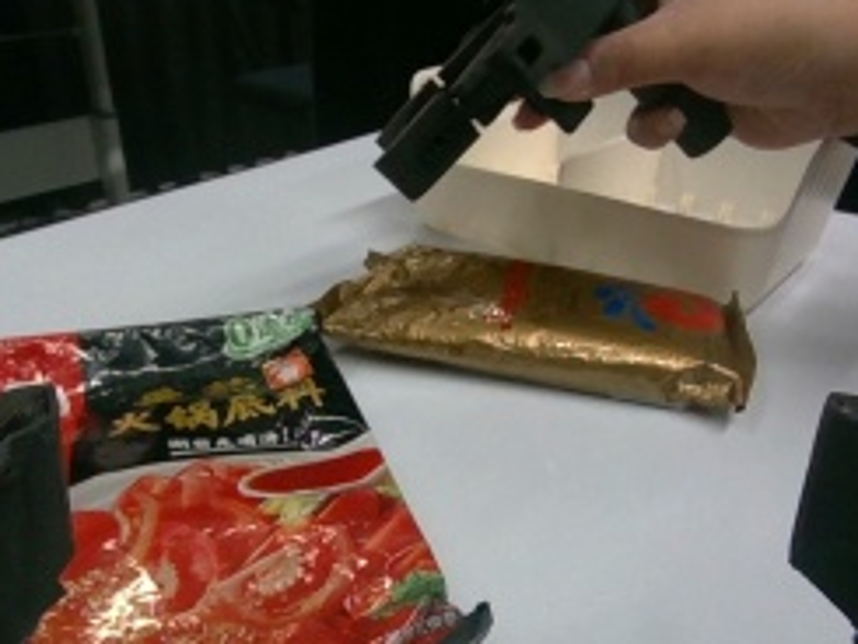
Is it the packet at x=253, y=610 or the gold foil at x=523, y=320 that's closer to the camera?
Out of the packet at x=253, y=610 and the gold foil at x=523, y=320, closest to the camera is the packet.

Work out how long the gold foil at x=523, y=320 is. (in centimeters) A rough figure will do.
The physical length of the gold foil at x=523, y=320 comes to roughly 19 centimeters.

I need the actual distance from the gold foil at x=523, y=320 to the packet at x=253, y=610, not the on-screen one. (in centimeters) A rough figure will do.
The estimated distance from the packet at x=253, y=610 to the gold foil at x=523, y=320 is 20 centimeters.

